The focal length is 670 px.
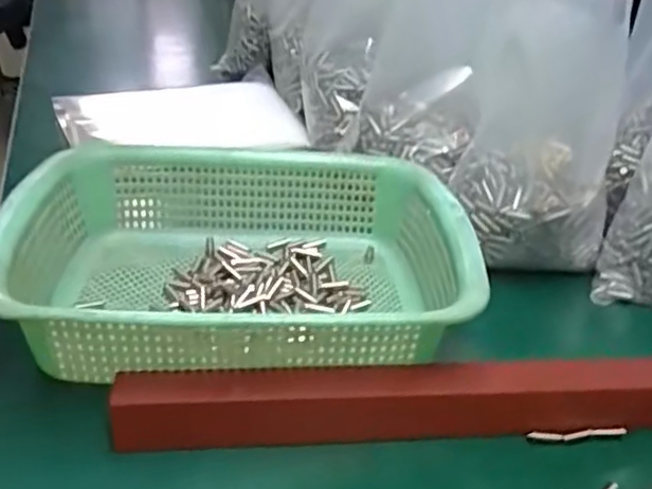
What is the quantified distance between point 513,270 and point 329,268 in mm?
155

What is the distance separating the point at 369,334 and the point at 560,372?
12.1 centimetres

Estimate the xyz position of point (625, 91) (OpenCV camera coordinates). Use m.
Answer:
(0.263, -0.135, 0.584)

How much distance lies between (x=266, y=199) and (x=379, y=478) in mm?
263

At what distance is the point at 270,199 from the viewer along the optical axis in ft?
1.846

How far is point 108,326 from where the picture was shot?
0.365 m

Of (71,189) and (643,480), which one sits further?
(71,189)

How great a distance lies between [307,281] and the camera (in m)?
0.519

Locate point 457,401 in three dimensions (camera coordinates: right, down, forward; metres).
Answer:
(0.077, 0.092, 0.390)

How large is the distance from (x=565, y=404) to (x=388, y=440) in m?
0.110

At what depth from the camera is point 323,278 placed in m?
0.524

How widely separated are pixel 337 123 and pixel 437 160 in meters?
0.156

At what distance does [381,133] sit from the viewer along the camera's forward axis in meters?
0.600

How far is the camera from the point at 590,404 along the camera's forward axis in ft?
1.333

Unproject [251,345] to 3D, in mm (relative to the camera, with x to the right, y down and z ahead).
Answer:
(-43, 58, 388)

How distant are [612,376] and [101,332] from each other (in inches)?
11.83

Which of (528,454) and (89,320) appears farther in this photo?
(528,454)

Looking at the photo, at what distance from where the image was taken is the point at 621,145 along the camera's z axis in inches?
23.04

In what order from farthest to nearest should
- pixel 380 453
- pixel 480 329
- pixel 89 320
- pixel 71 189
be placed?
pixel 480 329 > pixel 71 189 > pixel 380 453 > pixel 89 320

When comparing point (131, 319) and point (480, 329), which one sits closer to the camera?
point (131, 319)

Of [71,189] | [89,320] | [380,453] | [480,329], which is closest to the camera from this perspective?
[89,320]

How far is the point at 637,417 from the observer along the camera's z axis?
41.8cm

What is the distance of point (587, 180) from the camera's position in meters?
0.527
